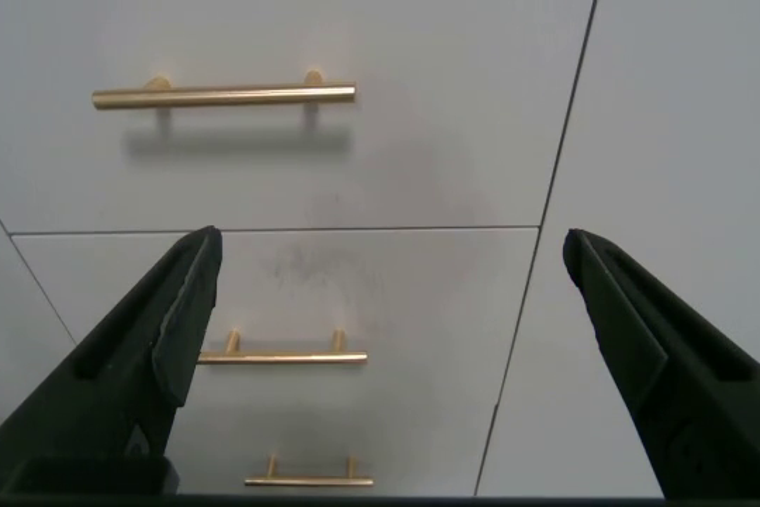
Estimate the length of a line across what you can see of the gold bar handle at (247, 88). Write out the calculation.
Physical span ≈ 15.3 cm
Opposite edges: (93, 93), (355, 86)
Apparent span = sqrt((355 - 93)^2 + (93 - 86)^2) = 262 px
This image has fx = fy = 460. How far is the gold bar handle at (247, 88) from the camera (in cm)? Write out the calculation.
Depth = focal length * physical span / apparent span = 460 * 15.3 / 262 = 26.9 cm
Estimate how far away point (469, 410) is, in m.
0.539
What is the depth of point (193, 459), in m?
0.616
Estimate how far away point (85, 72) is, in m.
0.280
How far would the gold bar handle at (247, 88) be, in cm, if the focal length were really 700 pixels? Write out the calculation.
Depth = focal length * physical span / apparent span = 700 * 15.3 / 262 = 40.9 cm
